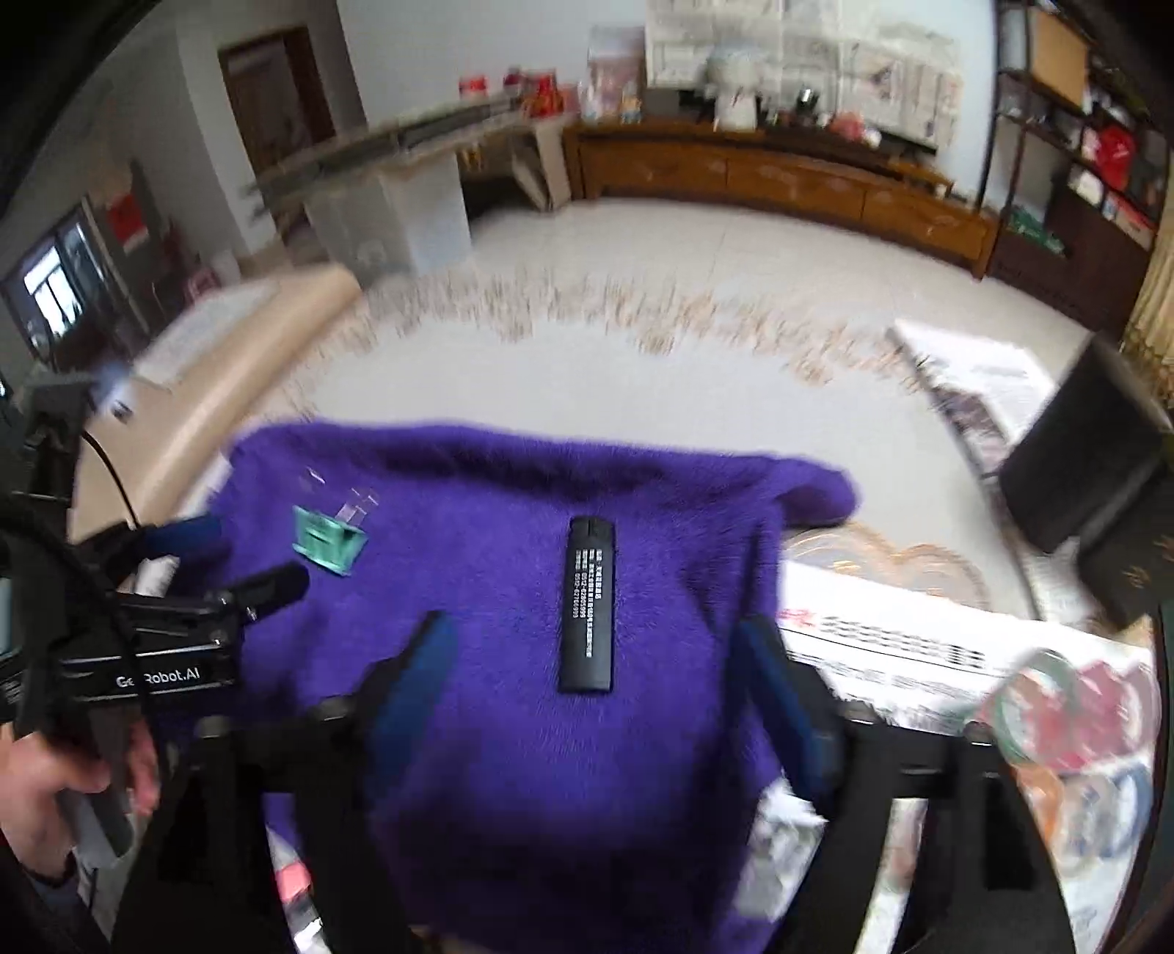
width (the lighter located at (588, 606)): 2.1 centimetres
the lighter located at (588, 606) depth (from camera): 18.0 centimetres
